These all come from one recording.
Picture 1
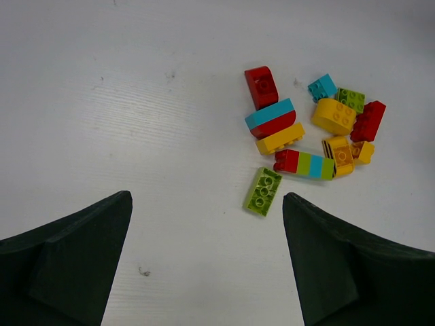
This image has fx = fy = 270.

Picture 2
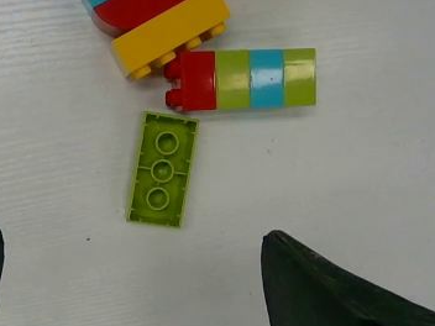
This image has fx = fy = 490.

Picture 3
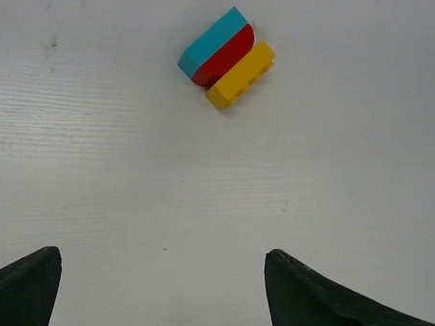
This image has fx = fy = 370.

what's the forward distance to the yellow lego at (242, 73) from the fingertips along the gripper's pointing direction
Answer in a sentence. The forward offset of the yellow lego at (242, 73) from the gripper's fingertips along the gripper's pointing direction is 21.9 centimetres.
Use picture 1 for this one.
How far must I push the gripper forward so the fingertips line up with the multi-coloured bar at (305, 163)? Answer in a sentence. Only counting the approach direction, the multi-coloured bar at (305, 163) is forward of the fingertip plane by 15.9 centimetres.
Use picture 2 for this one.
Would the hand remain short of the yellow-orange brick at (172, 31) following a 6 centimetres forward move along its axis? yes
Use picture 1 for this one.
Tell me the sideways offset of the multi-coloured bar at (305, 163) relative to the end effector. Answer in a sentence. The lateral offset of the multi-coloured bar at (305, 163) from the gripper fingertips is 13.1 centimetres to the right.
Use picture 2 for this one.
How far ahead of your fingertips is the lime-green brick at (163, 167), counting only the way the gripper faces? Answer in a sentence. Along where the gripper points, the separation between its tips and the lime-green brick at (163, 167) is 10.4 centimetres.
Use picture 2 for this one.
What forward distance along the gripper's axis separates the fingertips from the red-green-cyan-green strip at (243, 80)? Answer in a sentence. The gripper's remaining advance to be level with the red-green-cyan-green strip at (243, 80) is 12.7 centimetres.
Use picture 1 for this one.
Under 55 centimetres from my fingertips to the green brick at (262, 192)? yes
